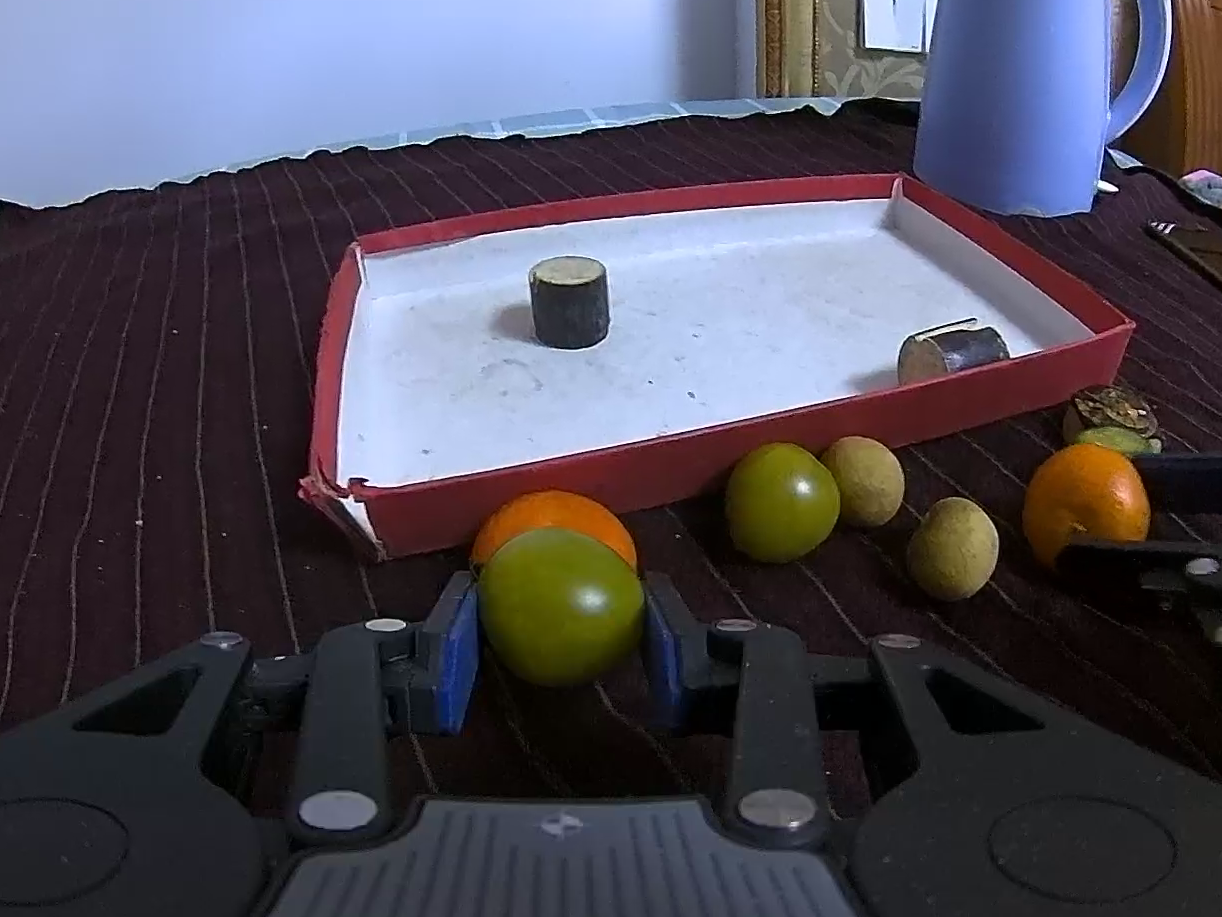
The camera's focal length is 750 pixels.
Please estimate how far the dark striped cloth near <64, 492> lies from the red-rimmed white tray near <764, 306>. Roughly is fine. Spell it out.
Thirty-two centimetres.
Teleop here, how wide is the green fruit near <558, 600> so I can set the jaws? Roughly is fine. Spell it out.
Three centimetres.
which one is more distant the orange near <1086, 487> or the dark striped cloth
The dark striped cloth.
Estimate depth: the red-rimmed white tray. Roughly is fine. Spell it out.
Thirty-three centimetres.
